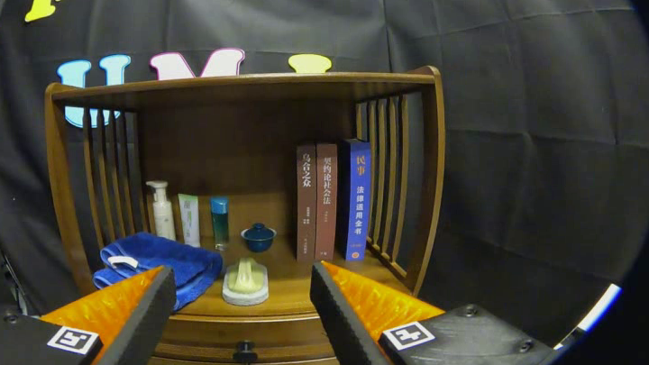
Need depth of the folded blue towel located at x=149, y=261 from the camera. (Unit: centimeters) Number only. 41.7
Seen from the camera, which is farther off, the sponge brush located at x=245, y=281 or the small dark knob located at x=245, y=352? sponge brush
What's the camera's distance to the teal bottle located at x=220, y=220 in centimeters? Number only. 61.7
